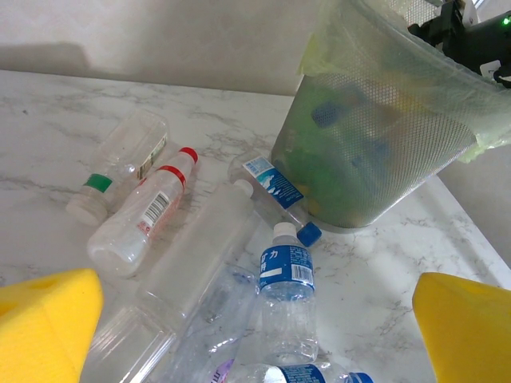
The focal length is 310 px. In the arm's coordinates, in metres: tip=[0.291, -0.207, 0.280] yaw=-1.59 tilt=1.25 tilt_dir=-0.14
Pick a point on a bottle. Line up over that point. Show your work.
Bottle: at (120, 245)
Going straight down, the gripper lands: below the picture
Gap right in the picture ~ -0.068 m
Gap up in the picture ~ 0.116 m
Picture right, in the arm's axes = (cos(yaw), sin(yaw)) = (cos(-1.59), sin(-1.59)) = (-0.019, -1.000)
Picture up, in the arm's axes = (-sin(yaw), cos(yaw)) = (1.000, -0.019)
Move = gap right * picture right + gap up * picture up = -0.068 * (-0.019, -1.000) + 0.116 * (1.000, -0.019) = (0.117, 0.066) m
Goal = tip + move = (0.291, -0.207) + (0.117, 0.066) = (0.408, -0.141) m
Distance to move = sqrt(0.117**2 + 0.066**2) = 0.134 m
Already lined up (within 0.02 m)? 0.134 >= 0.02, so no
